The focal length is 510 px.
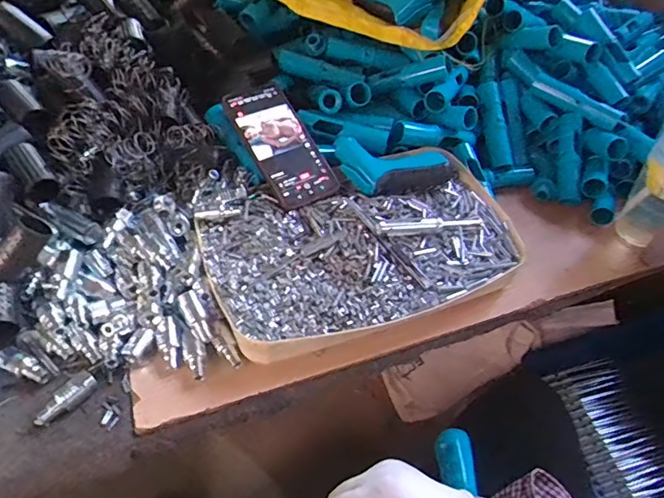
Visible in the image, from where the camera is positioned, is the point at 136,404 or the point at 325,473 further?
the point at 325,473

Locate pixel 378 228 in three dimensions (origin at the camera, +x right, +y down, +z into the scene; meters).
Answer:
(0.052, -0.023, 0.560)

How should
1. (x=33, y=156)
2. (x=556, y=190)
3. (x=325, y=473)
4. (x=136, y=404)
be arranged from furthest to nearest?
(x=325, y=473) > (x=556, y=190) > (x=33, y=156) > (x=136, y=404)

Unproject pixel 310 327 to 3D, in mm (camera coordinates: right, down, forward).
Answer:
(-21, 75, 487)

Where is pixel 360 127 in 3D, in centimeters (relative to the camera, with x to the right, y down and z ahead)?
(3.8, -16.2, 67.0)

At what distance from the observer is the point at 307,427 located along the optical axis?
1066mm

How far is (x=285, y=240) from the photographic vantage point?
1.825ft

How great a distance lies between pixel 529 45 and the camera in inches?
30.74

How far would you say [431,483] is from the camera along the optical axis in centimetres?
42.0

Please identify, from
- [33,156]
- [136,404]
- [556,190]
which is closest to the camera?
[136,404]

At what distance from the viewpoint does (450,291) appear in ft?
1.760

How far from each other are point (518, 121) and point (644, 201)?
20.5cm

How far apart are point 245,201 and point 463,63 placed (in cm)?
40.9

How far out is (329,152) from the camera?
0.639 m

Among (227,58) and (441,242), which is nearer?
(441,242)

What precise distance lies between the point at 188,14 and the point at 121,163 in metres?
0.277

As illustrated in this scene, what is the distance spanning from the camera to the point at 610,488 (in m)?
0.678

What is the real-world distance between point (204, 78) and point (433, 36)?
1.052ft

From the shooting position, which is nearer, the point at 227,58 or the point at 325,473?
the point at 227,58

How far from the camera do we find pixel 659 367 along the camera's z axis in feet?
2.495

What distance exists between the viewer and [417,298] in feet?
1.711

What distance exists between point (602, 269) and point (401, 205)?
27.9cm

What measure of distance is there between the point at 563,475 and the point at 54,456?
24.54 inches
